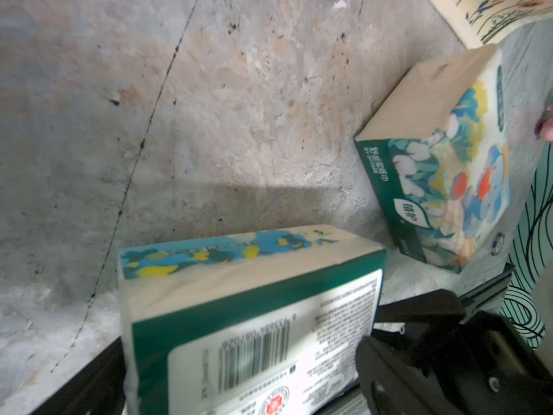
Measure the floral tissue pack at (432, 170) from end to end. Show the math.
Real span ≈ 15.9 cm
Edges: (425, 62), (439, 266)
Span in the image = √((439 − 425)² + (266 − 62)²) = 204 px
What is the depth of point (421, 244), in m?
0.207
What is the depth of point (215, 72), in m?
0.121
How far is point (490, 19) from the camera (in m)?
0.198
